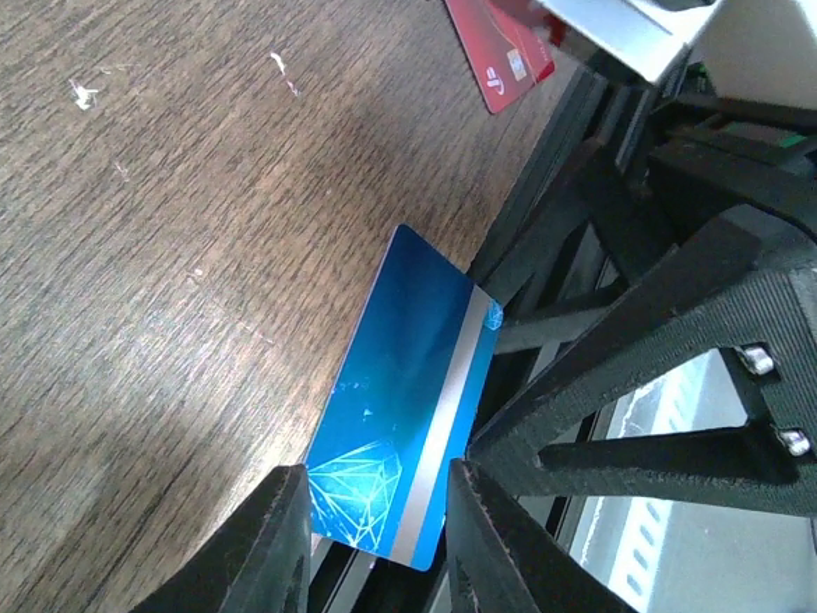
Is the blue credit card aligned with the gripper's forward direction to within 4cm? (yes/no) -> Yes
If the goal is to move the gripper toward the red VIP card at 507,56, is the correct sideways direction left or right? -> Right
Which is it in the photo: is the red VIP card at 507,56 up or down from the blue credit card at 402,404? -> Up
fingertips short of the red VIP card at 507,56 after moving the gripper 8cm forward? (yes/no) -> Yes
